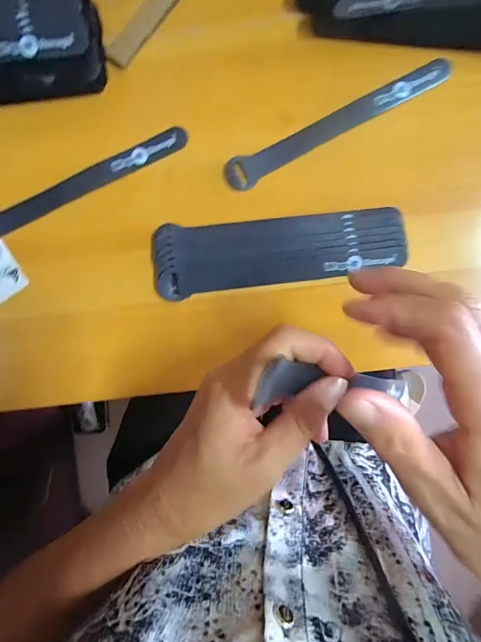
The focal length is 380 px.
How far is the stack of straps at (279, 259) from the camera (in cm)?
30.9
